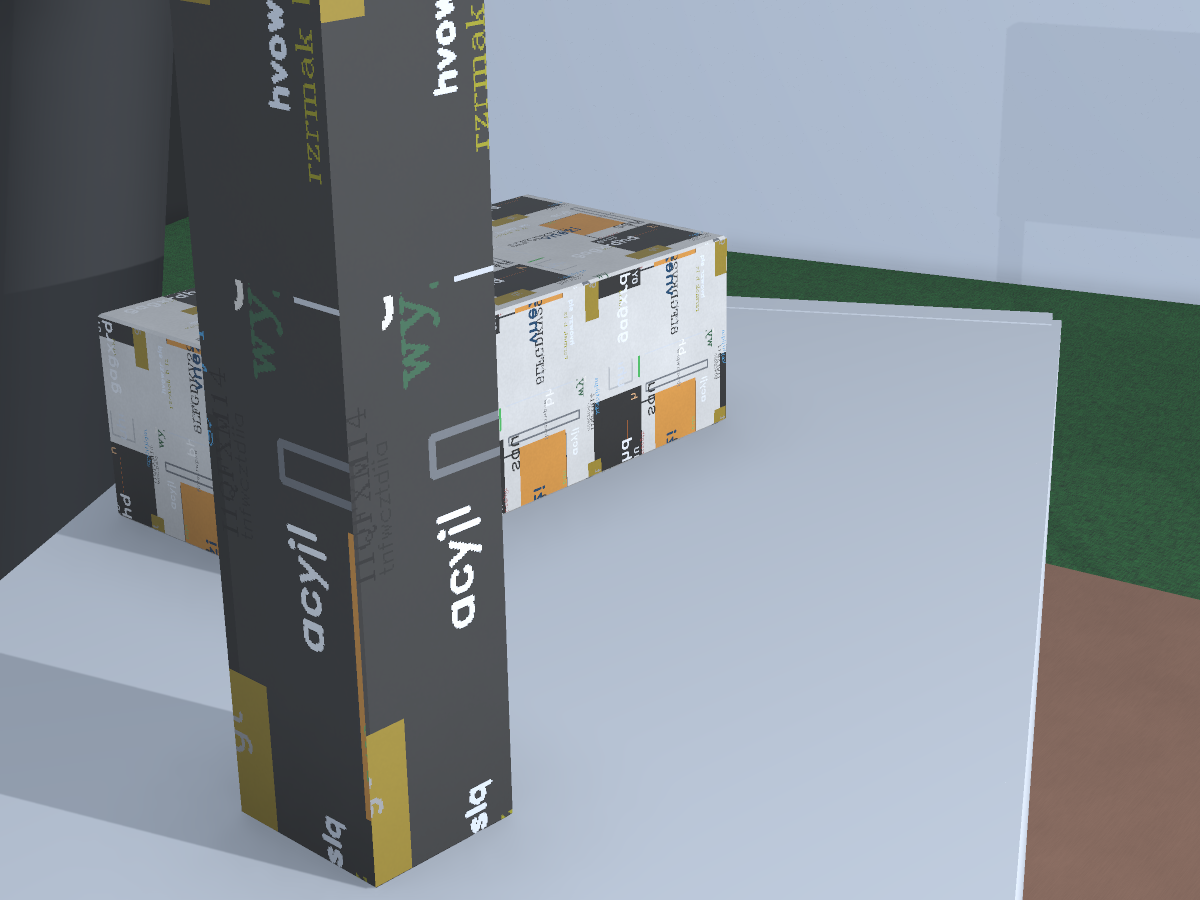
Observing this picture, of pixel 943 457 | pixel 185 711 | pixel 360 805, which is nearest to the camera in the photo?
pixel 360 805

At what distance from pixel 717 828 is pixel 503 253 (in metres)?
0.246

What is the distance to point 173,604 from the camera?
0.549 meters

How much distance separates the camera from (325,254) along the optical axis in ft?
1.231

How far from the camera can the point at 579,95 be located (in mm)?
4523

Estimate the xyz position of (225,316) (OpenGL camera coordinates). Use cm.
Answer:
(-7.2, 2.6, -40.2)

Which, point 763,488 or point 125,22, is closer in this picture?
point 763,488

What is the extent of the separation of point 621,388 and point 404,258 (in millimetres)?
248

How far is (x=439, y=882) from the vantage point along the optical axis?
1.390ft

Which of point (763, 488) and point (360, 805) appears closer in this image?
point (360, 805)

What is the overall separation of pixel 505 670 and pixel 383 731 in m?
0.034

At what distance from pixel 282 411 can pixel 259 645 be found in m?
0.056

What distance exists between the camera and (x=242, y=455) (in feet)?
1.350

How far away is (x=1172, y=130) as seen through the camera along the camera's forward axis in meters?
3.988

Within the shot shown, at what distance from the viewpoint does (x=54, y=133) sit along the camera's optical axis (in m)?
0.726

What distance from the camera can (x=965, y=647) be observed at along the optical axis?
0.519 metres

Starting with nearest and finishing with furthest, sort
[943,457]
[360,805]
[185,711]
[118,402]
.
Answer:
[360,805] → [185,711] → [118,402] → [943,457]

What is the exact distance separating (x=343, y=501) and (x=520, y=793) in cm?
9.7

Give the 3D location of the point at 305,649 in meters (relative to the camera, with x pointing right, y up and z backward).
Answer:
(-0.059, -0.040, -0.415)

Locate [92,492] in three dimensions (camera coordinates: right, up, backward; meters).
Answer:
(-0.183, -0.015, -0.749)

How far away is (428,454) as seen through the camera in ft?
1.320

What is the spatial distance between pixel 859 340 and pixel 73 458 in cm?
28.5
